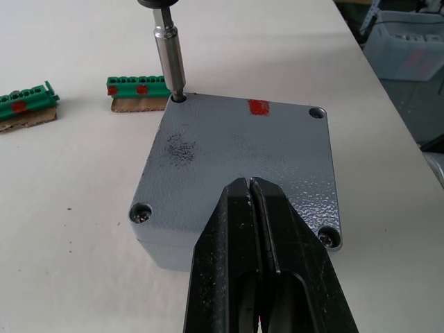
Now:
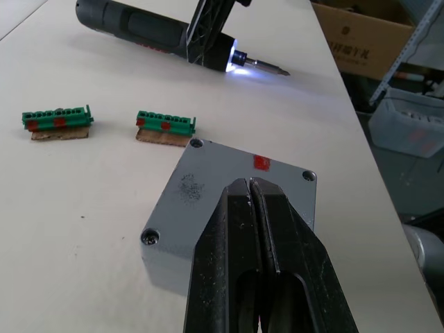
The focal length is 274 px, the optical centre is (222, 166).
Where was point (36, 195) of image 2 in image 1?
[12, 194]
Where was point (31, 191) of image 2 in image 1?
[5, 192]
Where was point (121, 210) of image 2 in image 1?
[111, 193]
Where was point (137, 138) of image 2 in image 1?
[112, 110]
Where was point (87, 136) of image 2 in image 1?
[55, 118]
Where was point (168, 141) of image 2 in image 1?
[149, 107]
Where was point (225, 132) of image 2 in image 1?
[211, 85]
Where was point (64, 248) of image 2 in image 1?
[55, 246]
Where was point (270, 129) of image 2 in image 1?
[262, 72]
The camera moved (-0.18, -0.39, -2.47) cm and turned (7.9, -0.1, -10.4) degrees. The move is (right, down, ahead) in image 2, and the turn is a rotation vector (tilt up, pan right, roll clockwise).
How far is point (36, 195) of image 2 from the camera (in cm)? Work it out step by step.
Same point in image 1: (12, 194)
Lens distortion: too large to triangulate
Depth by eye ≈ 18.1 cm
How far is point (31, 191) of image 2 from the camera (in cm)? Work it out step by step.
Same point in image 1: (5, 192)
Lens distortion: small
Corrected for the turn = (5, 192) rotated by (-7.9, 0.1, 10.4) degrees = (-2, 190)
Disparity in x = -2 - 31 = -33 px
Pixels from centre = -2 - 222 = -224 px
Depth = (focal length · move right - pixels from centre · move ahead) / disparity = (274 · (-0.18) - (-224) · (-2.47)) / (-33) = (-49.32 - 553.28) / (-33) = -602.6 / (-33) = 18.3 cm
